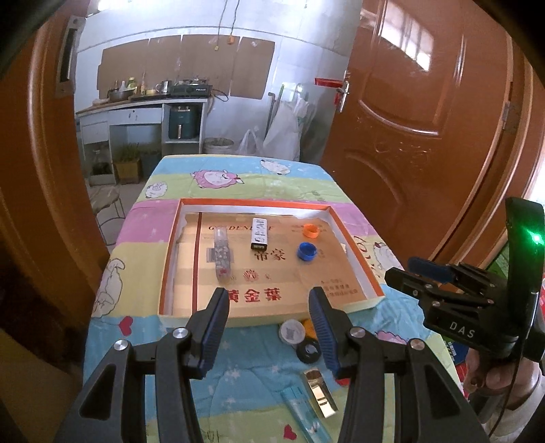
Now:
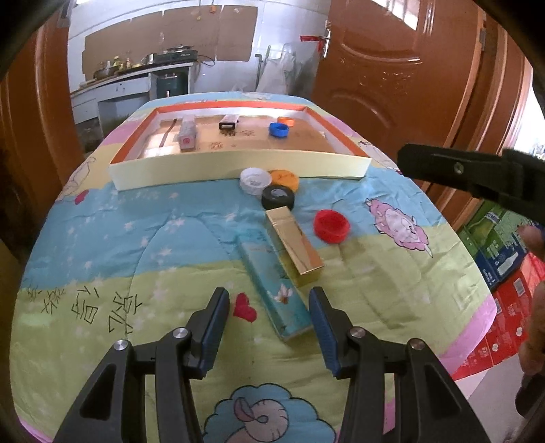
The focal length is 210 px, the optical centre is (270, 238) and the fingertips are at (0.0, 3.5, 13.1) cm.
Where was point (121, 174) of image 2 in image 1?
[169, 321]
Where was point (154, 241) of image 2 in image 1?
[219, 390]
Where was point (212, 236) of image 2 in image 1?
[264, 387]
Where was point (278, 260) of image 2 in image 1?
[311, 406]
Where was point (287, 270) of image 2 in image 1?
[316, 411]
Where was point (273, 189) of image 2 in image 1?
[306, 345]
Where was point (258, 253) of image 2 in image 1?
[299, 404]
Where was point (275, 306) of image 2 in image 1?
[309, 434]
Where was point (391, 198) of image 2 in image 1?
[394, 324]
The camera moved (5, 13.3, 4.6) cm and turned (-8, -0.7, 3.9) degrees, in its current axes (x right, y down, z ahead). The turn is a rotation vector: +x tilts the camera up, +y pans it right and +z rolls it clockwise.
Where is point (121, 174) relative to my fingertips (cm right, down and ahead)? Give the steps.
Same point in image 1: (169, 321)
Lens distortion: too large to triangulate
Estimated depth: about 16.4 cm
Right of the camera: about -15.1 cm
Down from the camera: about -6.4 cm
From the fingertips = (right, down, depth) - fingertips = (-15.1, -6.4, 16.4) - (0.0, 3.5, 13.1) = (-15.1, -9.9, 3.3) cm
Would closing now pinch that exact spot? no
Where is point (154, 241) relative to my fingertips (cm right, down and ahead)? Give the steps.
Same point in image 1: (219, 390)
Lens distortion: too large to triangulate
Estimated depth: about 14.5 cm
Right of the camera: about -9.0 cm
Down from the camera: about 0.3 cm
From the fingertips = (right, down, depth) - fingertips = (-9.0, 0.3, 14.5) - (0.0, 3.5, 13.1) = (-9.0, -3.2, 1.4) cm
Would closing now pinch that exact spot? no
